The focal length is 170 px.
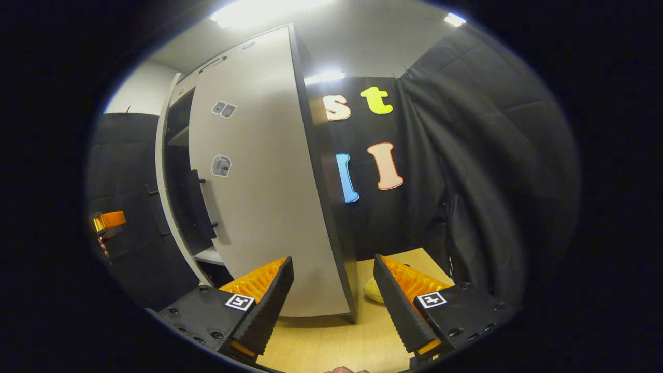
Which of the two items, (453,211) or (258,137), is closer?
(258,137)

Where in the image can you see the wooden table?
(331, 342)

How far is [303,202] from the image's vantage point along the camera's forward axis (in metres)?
0.272

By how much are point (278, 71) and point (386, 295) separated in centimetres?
41.0

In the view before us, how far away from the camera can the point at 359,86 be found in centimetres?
97.3

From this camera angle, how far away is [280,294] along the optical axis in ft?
0.316

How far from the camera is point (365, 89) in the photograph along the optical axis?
97.6 cm

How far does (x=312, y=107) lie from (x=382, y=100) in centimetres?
98.3

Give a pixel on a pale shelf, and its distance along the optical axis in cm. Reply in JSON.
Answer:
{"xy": [210, 255], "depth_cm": 40.3}

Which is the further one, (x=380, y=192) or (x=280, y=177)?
(x=380, y=192)

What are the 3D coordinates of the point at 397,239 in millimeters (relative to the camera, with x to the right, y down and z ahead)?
(435, 374, 996)

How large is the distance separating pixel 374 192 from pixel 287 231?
75.4 cm

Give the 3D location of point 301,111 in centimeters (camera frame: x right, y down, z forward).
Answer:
(-5.4, -15.6, 25.2)

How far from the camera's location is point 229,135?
0.790ft

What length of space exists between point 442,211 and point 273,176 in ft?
3.291

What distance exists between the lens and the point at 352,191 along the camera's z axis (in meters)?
0.905

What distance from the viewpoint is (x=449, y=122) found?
2.178 ft

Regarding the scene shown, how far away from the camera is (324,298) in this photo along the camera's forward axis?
303mm

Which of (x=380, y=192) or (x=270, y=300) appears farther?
(x=380, y=192)
